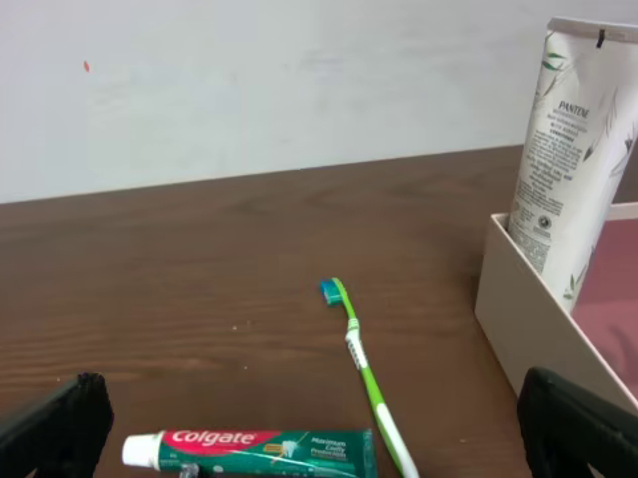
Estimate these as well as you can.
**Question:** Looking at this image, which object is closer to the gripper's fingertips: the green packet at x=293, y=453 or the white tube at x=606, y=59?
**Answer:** green packet

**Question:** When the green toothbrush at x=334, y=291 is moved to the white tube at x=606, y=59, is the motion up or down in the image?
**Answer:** up

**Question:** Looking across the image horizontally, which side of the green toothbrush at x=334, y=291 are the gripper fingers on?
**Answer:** left

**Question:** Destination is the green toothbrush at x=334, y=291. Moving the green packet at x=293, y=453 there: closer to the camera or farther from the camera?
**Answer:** farther

